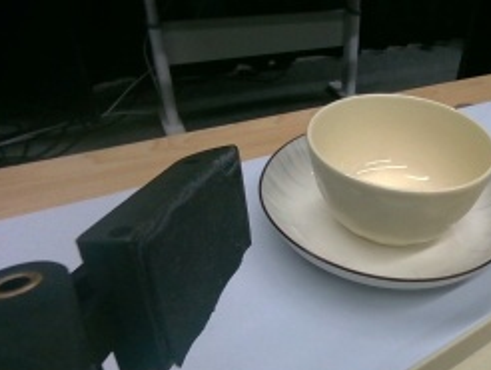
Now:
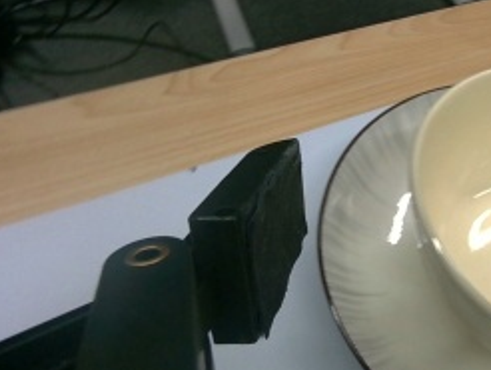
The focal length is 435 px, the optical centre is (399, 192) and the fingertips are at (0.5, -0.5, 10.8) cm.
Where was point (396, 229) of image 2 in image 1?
[308, 197]
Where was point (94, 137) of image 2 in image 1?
[101, 173]
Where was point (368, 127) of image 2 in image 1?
[289, 142]
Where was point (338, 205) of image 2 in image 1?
[271, 178]
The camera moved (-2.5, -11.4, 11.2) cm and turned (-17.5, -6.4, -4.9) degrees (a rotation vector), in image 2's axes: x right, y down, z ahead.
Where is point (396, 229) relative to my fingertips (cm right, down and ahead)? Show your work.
Same point in image 1: (308, 197)
Lens distortion: small
Corrected for the turn = (308, 197) rotated by (17.5, 6.4, 4.9) degrees = (361, 55)
Shift in y = 55 - 229 = -174 px
Pixels from centre = 55 - 192 = -137 px
Depth = (focal length · move down - pixels from centre · move ahead) / shift = (435 · (-11.4) - (-137) · 11.2) / (-174) = (-4959 - (-1534.4)) / (-174) = -3424.6 / (-174) = 19.7 cm
Right of the camera = (x - centre x) · depth / focal length = (396 - 399) · 19.7 / 435 = -0.1 cm
Down from the camera = (y - centre y) · depth / focal length = (229 - 192) · 19.7 / 435 = 1.7 cm
Offset = (right, down, depth) - fingertips = (-0.1, 1.7, 19.7) - (0.5, -0.5, 10.8) = (-0.6, 2.2, 8.9) cm
Between the fingers? no
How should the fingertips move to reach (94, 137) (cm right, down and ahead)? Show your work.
Same point in image 1: (101, 173)
Lens distortion: small
Corrected for the turn = (101, 173) rotated by (17.5, 6.4, 4.9) degrees = (159, 16)
Shift in y = 16 - 137 = -121 px
Pixels from centre = 16 - 192 = -176 px
Depth = (focal length · move down - pixels from centre · move ahead) / shift = (435 · (-11.4) - (-176) · 11.2) / (-121) = (-4959 - (-1971.2)) / (-121) = -2987.8 / (-121) = 24.7 cm
Right of the camera ≈ -17.5 cm
Down from the camera ≈ -3.2 cm
Offset = (right, down, depth) - fingertips = (-17.5, -3.2, 24.7) - (0.5, -0.5, 10.8) = (-18.0, -2.7, 13.9) cm
Between the fingers? no
